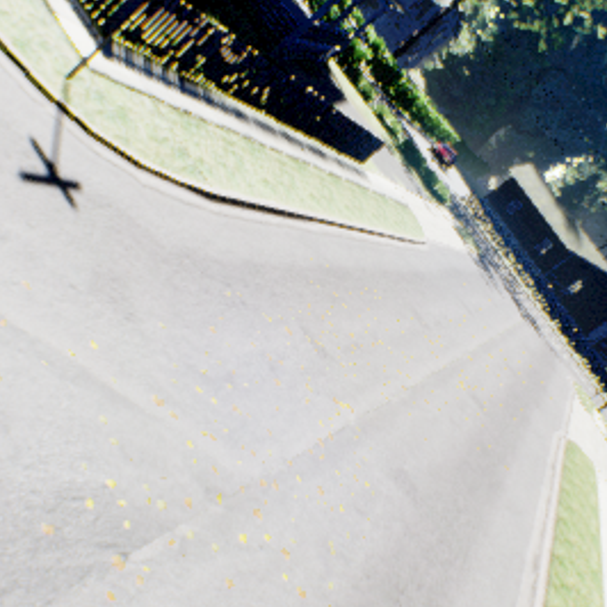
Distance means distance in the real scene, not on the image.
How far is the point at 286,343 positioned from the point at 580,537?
38.2 feet

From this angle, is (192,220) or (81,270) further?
(192,220)

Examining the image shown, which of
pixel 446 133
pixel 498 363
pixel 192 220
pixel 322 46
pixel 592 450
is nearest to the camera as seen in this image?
pixel 192 220

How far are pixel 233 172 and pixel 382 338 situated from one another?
4.58 meters

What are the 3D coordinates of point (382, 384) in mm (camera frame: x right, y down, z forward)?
(1497, 1502, 13421)

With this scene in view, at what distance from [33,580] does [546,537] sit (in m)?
13.3

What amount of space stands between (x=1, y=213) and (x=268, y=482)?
3.90 metres

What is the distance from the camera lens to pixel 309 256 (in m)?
14.8

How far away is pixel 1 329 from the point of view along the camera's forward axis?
6348 mm

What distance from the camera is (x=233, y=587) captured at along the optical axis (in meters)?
6.59

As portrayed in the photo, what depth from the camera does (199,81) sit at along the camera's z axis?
1606 centimetres

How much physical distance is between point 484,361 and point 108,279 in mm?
17072

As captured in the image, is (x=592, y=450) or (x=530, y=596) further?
(x=592, y=450)

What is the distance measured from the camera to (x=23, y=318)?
6.66 meters

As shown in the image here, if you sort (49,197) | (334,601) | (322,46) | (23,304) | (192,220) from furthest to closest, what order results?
(322,46)
(192,220)
(49,197)
(334,601)
(23,304)

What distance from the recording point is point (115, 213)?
9264 millimetres

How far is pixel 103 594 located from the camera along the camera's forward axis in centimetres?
544

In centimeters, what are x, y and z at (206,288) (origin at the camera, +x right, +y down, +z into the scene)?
(-127, -20, 999)

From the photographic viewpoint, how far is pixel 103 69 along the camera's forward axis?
11.8 meters

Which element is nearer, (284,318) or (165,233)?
(165,233)

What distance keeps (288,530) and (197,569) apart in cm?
169

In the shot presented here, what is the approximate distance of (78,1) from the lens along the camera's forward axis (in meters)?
12.9

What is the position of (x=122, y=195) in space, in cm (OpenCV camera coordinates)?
(-231, -140, 973)
